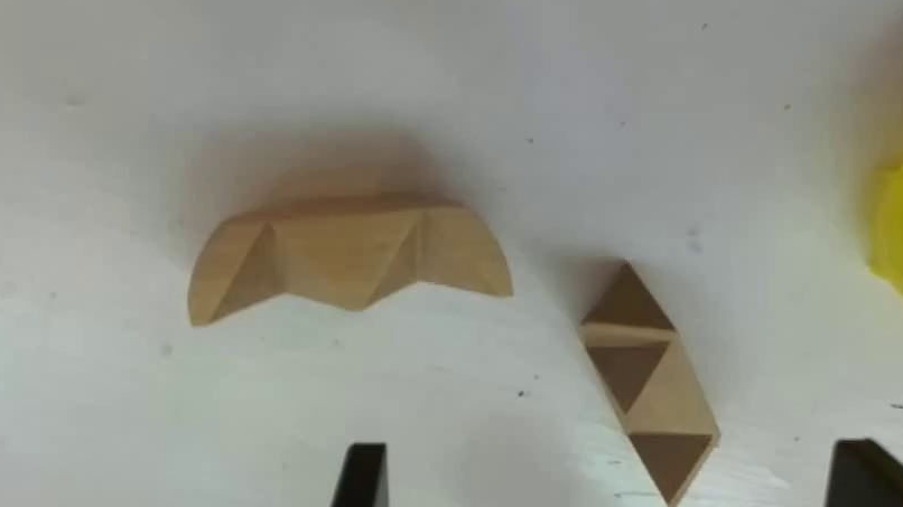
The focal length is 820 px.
Along its longest axis, the narrow block at 652,382 measures 5.5 cm.
The true width of the narrow block at 652,382 is 2.1 cm.
The segment joining the crown-shaped block at 347,252 and the narrow block at 652,382 has a length of 8.0 cm.
The camera sees the crown-shaped block at 347,252 at a depth of 18.0 cm.
